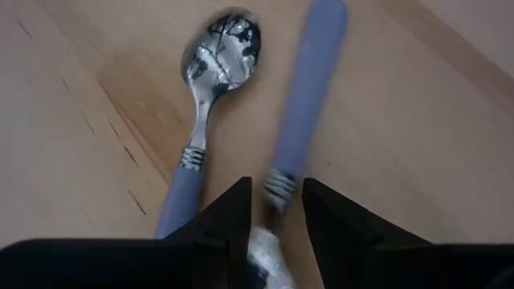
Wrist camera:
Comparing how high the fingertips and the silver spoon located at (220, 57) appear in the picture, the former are lower.
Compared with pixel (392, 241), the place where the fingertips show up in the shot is higher.
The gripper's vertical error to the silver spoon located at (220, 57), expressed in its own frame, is 0.053 metres up.
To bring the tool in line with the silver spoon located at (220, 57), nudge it left.
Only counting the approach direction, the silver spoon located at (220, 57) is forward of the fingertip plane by 0.022 metres.
